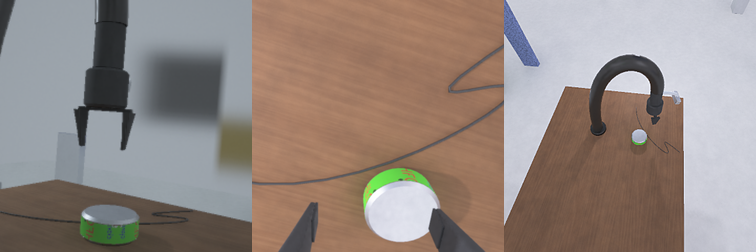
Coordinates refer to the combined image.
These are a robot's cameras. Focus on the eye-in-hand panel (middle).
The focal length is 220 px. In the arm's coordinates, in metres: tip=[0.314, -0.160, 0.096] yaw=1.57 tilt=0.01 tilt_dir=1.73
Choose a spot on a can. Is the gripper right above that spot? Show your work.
Can: pixel (399, 204)
Spot straight below the gripper: (363, 139)
Offset right in the image: about 0.042 m
Offset up in the image: about -0.060 m
Image right, in the arm's axes = (cos(yaw), sin(yaw)) = (cos(1.57), sin(1.57)) = (0.001, 1.000)
Image up, in the arm's axes = (-sin(yaw), cos(yaw)) = (-1.000, 0.001)
Move = offset right * image right + offset up * image up = 0.042 * (0.001, 1.000) + (-0.060) * (-1.000, 0.001) = (0.060, 0.042) m
New position = tip + move = (0.314, -0.160) + (0.060, 0.042) = (0.374, -0.118) m
Length of the move = sqrt(0.060^2 + 0.042^2) = 0.073 m
Lined up (within 0.02 m)? 0.073 >= 0.02, so no
